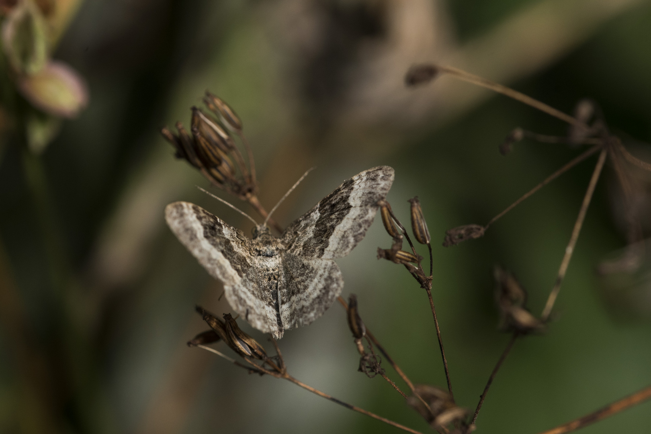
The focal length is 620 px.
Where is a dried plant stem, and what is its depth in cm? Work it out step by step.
Location: (574, 236)
Endpoints: (543, 321), (604, 149)
Apparent span = √((604 - 543)² + (321 - 149)²) = 182 px
Actual span ≈ 1.9 cm
Depth = focal length · actual span / apparent span = 620 · 1.9 / 182 = 6.5 cm
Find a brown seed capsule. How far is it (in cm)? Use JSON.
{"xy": [418, 222], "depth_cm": 6.0}
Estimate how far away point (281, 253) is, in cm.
7.3
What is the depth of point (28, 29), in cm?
6.9
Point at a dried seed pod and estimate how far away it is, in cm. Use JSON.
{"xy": [513, 304], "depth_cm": 6.4}
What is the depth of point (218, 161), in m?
0.064
